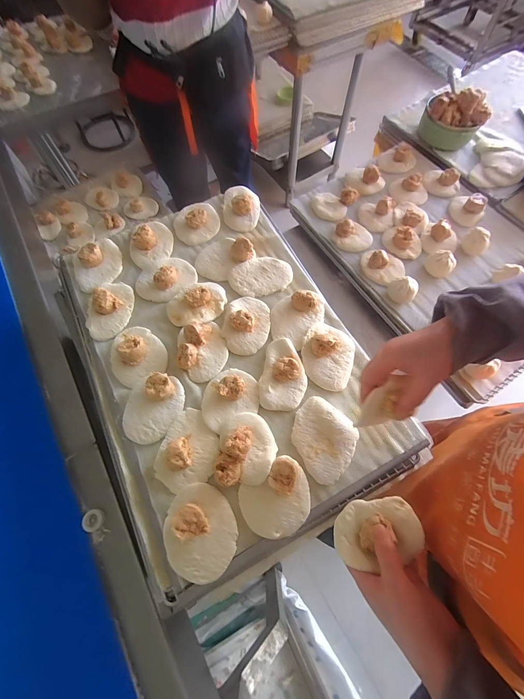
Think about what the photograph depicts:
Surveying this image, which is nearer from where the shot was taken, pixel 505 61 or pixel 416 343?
pixel 416 343

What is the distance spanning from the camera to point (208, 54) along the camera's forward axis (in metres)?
0.721

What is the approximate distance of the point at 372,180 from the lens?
2.338 feet

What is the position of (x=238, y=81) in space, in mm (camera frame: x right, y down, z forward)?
(-66, -770, 829)

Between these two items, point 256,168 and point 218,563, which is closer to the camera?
point 218,563

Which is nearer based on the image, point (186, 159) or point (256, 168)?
point (186, 159)

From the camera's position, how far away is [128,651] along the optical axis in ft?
1.317

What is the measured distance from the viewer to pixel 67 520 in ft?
2.325

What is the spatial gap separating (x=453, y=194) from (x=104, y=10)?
36.84 inches

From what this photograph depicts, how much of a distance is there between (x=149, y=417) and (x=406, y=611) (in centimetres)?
37.7

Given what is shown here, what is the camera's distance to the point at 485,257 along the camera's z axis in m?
0.644

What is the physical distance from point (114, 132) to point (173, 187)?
1.378m

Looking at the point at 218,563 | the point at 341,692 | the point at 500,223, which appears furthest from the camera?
the point at 341,692

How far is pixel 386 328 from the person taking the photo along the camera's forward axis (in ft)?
2.081

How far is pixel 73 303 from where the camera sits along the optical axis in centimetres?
52.2

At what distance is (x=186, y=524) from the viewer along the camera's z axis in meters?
0.359

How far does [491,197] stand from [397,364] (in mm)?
660

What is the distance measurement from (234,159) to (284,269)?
0.808 meters

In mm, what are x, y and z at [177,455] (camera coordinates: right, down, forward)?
(-112, 141, 383)

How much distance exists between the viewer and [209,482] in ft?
1.323

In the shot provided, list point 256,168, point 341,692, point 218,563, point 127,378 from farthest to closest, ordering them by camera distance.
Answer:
point 256,168
point 341,692
point 127,378
point 218,563

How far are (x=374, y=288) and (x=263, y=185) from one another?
1.476 metres

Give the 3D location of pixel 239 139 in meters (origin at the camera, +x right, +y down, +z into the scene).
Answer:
(-0.080, -0.746, 1.022)
